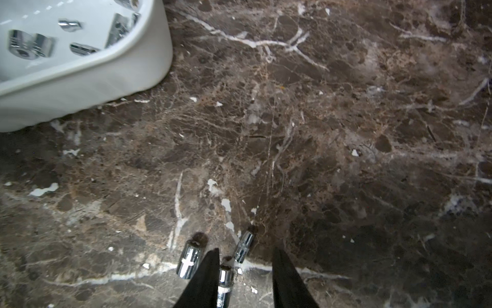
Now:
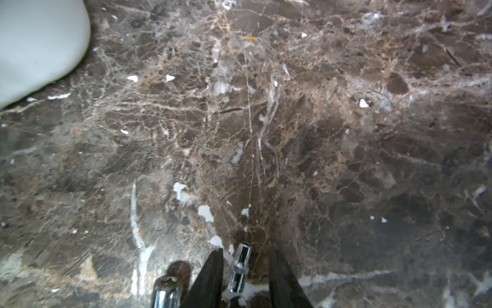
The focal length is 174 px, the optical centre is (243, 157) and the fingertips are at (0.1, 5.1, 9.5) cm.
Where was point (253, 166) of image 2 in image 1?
[265, 179]
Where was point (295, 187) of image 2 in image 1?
[292, 202]
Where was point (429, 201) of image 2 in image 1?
[389, 235]
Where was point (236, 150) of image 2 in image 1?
[256, 166]
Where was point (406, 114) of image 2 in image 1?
[385, 167]
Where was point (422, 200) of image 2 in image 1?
[384, 233]
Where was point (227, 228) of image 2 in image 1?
[239, 218]
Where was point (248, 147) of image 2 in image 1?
[264, 166]
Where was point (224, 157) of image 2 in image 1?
[246, 169]
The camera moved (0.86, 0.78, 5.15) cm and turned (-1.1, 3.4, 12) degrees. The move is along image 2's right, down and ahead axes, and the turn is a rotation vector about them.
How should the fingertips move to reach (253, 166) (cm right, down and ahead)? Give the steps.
Match in image 1: (265, 179)
Lens distortion: small
Corrected for the turn = (265, 179) rotated by (1.1, -3.4, -12) degrees = (258, 172)
Disparity in y = 172 − 166 = 6 px, too small to triangulate
Depth ≈ 12.6 cm
Right of the camera = (x − centre x) × depth ÷ focal length = (253 − 243) × 12.6 ÷ 174 = 0.7 cm
Down from the camera = (y − centre y) × depth ÷ focal length = (166 − 157) × 12.6 ÷ 174 = 0.7 cm
Offset = (right, down, depth) − fingertips = (0.7, 0.7, 12.6) − (0.1, 5.1, 9.5) = (0.6, -4.4, 3.1) cm
Between the fingers? no
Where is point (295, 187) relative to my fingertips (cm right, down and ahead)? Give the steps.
Match in image 1: (292, 202)
Lens distortion: small
Corrected for the turn = (292, 202) rotated by (1.1, -3.4, -12) degrees = (289, 188)
Disparity in x = 289 − 295 = -6 px, too small to triangulate
Depth ≈ 12.3 cm
Right of the camera = (x − centre x) × depth ÷ focal length = (295 − 243) × 12.3 ÷ 174 = 3.7 cm
Down from the camera = (y − centre y) × depth ÷ focal length = (187 − 157) × 12.3 ÷ 174 = 2.1 cm
Offset = (right, down, depth) − fingertips = (3.7, 2.1, 12.3) − (0.1, 5.1, 9.5) = (3.6, -3.0, 2.8) cm
Between the fingers? no
